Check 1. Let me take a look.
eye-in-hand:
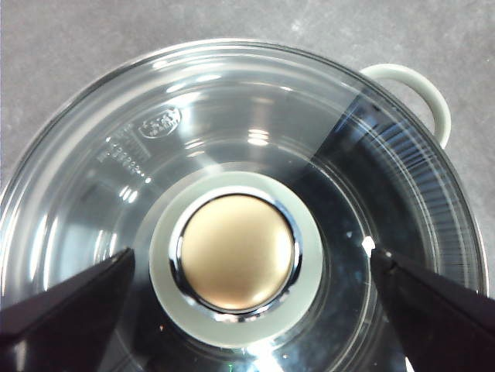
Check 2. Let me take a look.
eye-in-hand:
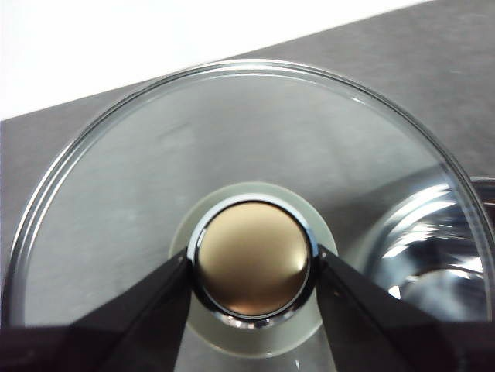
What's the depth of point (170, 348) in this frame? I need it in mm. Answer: 103
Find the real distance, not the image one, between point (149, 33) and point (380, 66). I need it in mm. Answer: 337
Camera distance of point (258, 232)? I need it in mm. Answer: 114
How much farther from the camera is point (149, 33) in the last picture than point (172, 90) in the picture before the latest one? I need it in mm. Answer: 269
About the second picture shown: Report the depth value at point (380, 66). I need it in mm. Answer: 530
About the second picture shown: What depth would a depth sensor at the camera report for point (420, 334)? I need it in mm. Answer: 63
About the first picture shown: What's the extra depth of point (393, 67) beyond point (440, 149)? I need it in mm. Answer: 37
